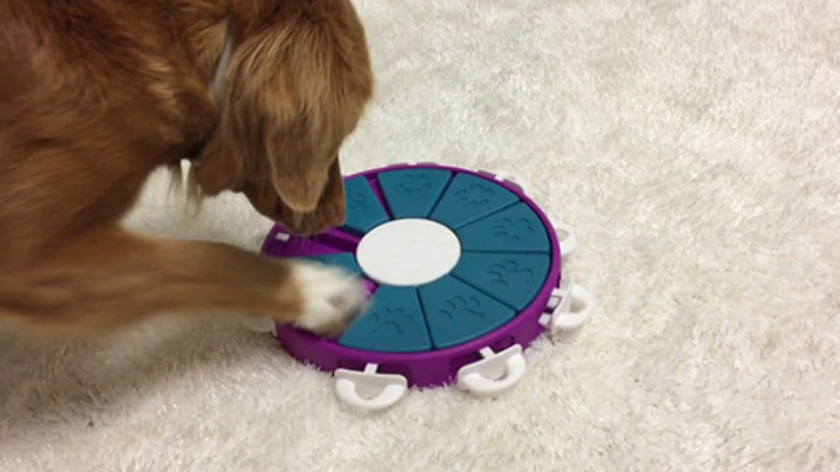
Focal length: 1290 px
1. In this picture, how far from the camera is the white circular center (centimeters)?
119.6 centimeters
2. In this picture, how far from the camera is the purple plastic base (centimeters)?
110.0 centimeters
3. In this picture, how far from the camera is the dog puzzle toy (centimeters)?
116.2 centimeters
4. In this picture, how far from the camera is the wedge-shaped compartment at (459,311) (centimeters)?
113.2 centimeters
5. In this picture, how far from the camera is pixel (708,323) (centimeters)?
116.6 centimeters
